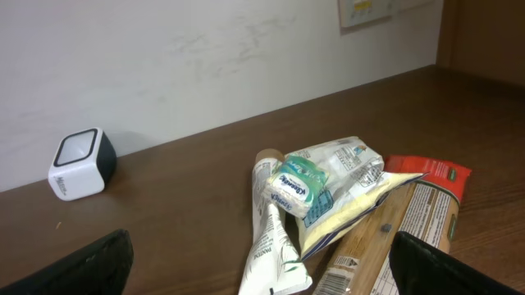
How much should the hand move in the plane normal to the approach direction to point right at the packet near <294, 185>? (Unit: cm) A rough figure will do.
You'd move 3 centimetres to the right and 7 centimetres down.

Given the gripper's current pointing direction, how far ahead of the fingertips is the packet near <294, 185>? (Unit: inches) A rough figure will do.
The packet near <294, 185> is 6 inches ahead.

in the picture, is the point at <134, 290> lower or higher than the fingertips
In the picture, the point at <134, 290> appears lower than the fingertips.

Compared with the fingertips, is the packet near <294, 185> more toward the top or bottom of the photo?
The packet near <294, 185> is nearer the top of the photo than the fingertips.

